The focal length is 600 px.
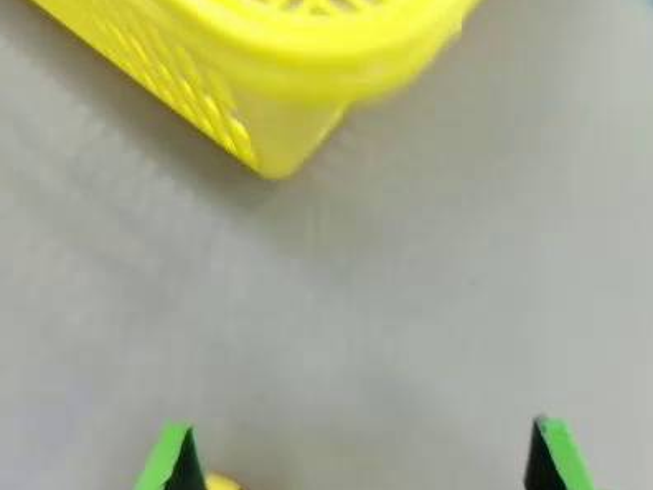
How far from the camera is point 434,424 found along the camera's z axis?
26.9 centimetres

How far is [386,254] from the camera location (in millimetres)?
282

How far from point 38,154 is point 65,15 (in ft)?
0.23

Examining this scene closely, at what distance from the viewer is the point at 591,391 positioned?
0.28 meters

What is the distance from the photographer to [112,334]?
0.26 m

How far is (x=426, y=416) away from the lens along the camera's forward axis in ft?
0.89

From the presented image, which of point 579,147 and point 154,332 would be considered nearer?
point 154,332

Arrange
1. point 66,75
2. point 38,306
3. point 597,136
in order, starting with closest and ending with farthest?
point 38,306 < point 66,75 < point 597,136

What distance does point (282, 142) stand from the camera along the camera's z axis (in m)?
0.22

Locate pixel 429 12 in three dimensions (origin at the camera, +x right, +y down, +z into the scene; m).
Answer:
(0.016, -0.037, 0.090)

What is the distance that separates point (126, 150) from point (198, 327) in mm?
93

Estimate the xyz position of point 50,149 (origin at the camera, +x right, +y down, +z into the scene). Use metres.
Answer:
(-0.138, -0.048, 0.276)

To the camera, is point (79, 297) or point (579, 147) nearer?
point (79, 297)

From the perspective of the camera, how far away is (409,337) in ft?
0.91

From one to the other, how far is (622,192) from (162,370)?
0.837 feet

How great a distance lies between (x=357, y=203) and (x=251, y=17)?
0.20 meters

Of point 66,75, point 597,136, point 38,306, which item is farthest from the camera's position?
point 597,136

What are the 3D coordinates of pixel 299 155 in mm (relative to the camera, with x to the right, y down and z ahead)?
(-12, -37, 251)

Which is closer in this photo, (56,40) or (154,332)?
(154,332)

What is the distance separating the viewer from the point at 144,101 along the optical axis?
0.28 metres

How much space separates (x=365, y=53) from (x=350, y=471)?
0.717 ft

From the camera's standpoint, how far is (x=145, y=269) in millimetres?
270

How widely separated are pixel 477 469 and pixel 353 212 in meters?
0.14
